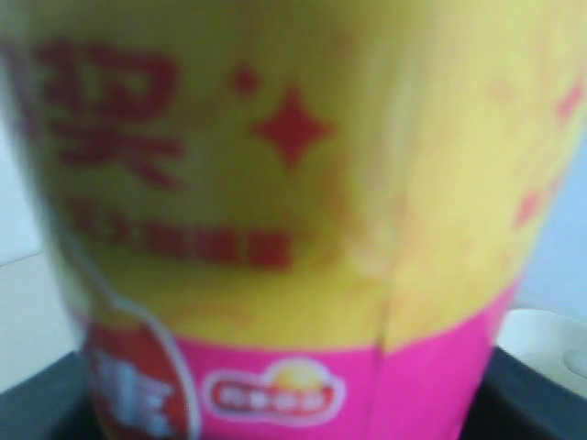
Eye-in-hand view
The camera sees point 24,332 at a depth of 586 mm.
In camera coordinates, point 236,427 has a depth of 59 mm.
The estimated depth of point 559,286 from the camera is 415 mm.
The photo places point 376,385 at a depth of 62 mm.
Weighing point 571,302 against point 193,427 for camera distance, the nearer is point 193,427.
